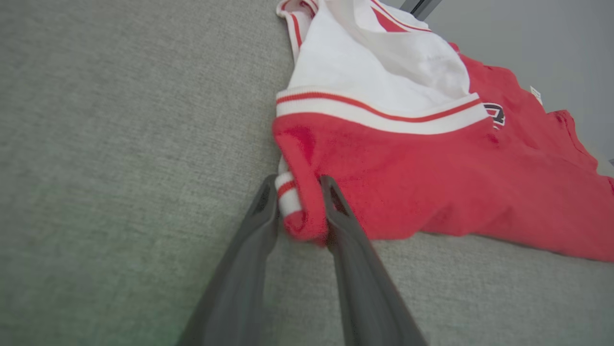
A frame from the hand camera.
The camera is separated from the spot at (513, 245) by 147 millimeters.
Along the camera's viewing axis, the spot at (246, 28) is 144 millimeters out.
Of the spot at (78, 72) and the spot at (446, 172), the shallower in depth is the spot at (78, 72).
The direct distance between the spot at (513, 245) and the spot at (533, 204) works out to 34 millimeters.
